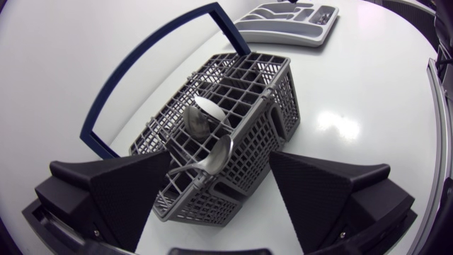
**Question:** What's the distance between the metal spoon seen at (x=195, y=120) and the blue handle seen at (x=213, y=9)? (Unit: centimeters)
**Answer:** ~12.8 cm

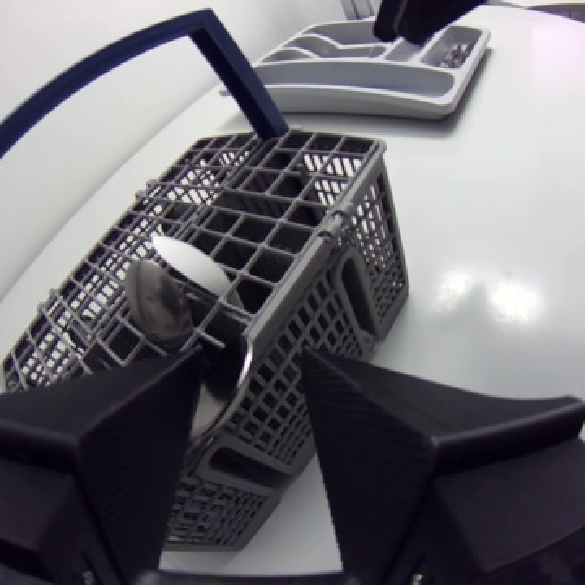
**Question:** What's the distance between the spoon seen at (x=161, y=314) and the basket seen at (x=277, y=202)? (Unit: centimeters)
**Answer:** ~7.5 cm

